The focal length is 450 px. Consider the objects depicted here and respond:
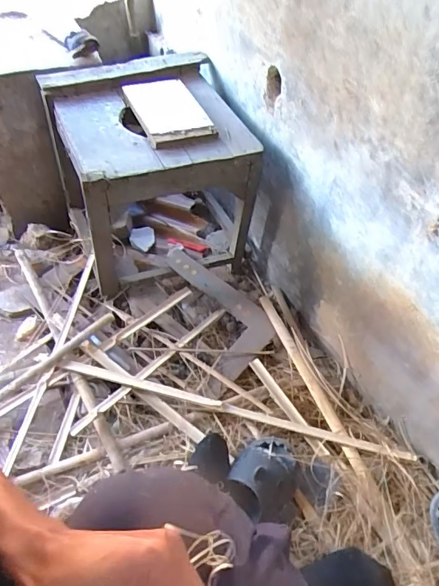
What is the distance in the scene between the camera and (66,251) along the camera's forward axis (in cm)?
125.9

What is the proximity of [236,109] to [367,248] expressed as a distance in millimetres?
527

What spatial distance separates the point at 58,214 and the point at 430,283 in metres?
1.008

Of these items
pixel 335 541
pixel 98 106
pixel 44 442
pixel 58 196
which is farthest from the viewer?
pixel 58 196

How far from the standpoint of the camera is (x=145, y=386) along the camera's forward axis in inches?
39.72

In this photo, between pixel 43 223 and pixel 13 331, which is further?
pixel 43 223

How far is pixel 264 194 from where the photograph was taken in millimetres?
1229

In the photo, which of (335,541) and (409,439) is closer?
(335,541)

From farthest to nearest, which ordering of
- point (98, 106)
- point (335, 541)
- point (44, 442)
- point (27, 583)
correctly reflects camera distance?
point (98, 106) > point (44, 442) > point (335, 541) > point (27, 583)

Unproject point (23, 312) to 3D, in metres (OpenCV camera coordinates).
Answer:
(-0.507, 0.051, 1.156)

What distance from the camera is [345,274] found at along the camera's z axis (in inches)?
38.40

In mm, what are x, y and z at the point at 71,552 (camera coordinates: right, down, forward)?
(-97, 169, 292)

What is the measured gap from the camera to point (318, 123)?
93.8cm

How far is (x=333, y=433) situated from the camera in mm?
946

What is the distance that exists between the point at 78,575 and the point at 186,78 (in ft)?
3.884

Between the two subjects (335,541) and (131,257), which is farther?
(131,257)

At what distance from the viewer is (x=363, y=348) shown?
980mm

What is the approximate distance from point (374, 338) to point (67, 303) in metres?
0.758

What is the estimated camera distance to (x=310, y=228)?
3.624 feet

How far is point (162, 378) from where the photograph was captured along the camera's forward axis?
3.476 feet

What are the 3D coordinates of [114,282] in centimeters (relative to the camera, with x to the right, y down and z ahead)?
(-27.9, -2.9, 119.1)

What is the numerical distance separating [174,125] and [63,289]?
524mm

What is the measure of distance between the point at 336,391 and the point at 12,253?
94.8 centimetres
